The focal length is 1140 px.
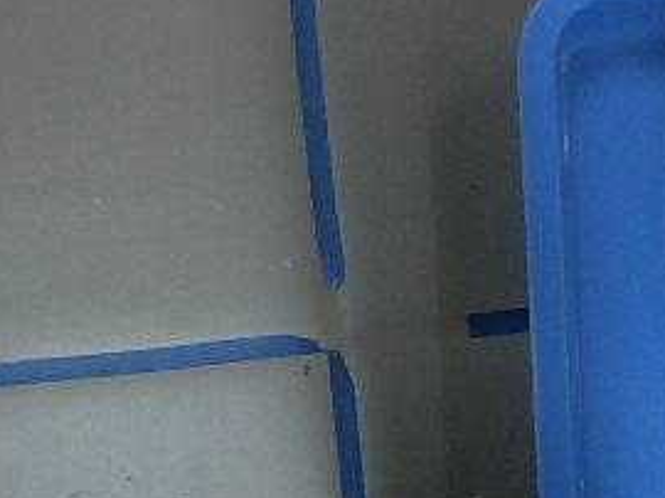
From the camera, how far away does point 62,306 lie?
0.49 m

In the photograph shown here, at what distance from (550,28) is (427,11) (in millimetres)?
57

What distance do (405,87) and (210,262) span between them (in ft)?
0.37

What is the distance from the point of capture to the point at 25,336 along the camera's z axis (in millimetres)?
491

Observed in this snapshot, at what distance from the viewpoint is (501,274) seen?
19.36 inches

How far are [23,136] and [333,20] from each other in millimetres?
143

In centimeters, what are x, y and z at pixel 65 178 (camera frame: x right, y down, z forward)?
(-11.6, -3.0, 49.1)

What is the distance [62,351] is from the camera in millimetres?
491

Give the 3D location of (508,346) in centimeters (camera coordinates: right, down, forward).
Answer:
(7.6, 4.2, 49.2)

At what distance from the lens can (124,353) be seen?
491 millimetres

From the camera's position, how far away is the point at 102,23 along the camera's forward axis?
490 mm

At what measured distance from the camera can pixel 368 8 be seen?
0.49 meters

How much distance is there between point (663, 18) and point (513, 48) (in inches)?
2.43

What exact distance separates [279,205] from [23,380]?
0.444ft

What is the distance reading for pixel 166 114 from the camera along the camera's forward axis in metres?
0.49

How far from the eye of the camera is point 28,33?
19.30 inches

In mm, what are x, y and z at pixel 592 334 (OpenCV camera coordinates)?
(111, 37, 491)

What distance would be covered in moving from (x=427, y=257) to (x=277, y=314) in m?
0.07
